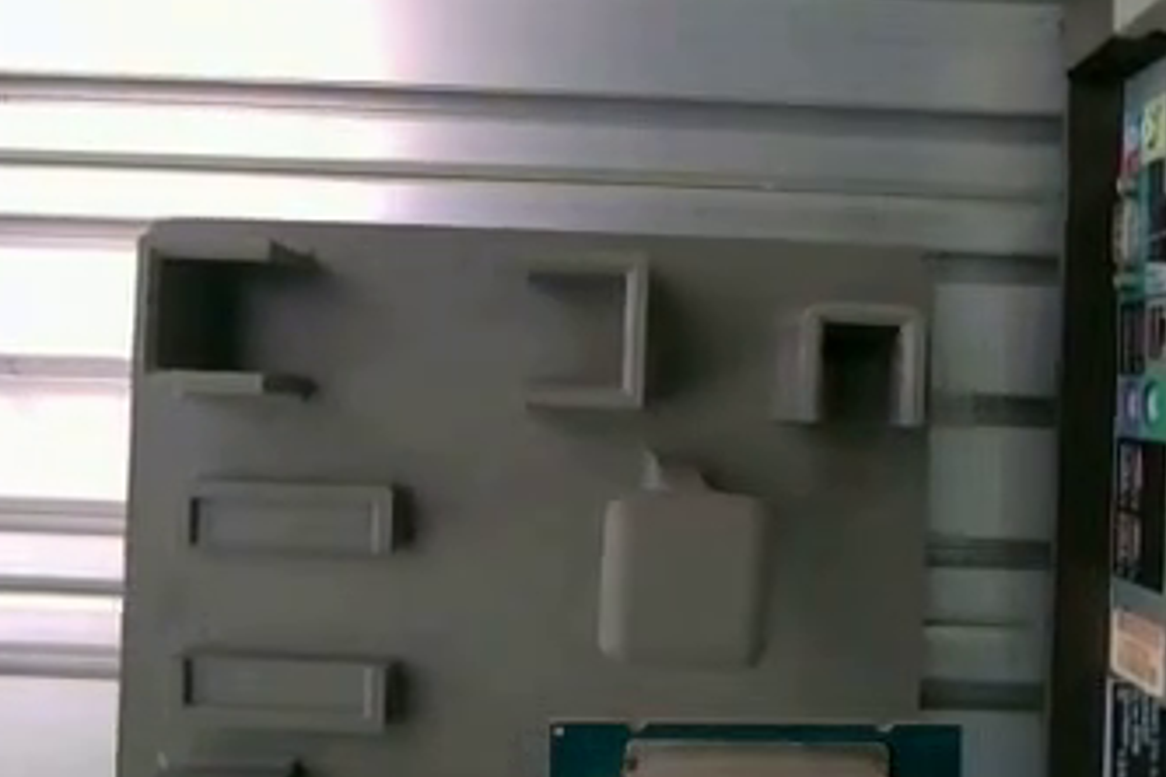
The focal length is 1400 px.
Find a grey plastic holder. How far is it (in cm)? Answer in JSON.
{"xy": [477, 488], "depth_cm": 38.0}
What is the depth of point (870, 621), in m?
0.381
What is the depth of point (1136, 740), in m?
0.370
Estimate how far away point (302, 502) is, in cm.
36.9
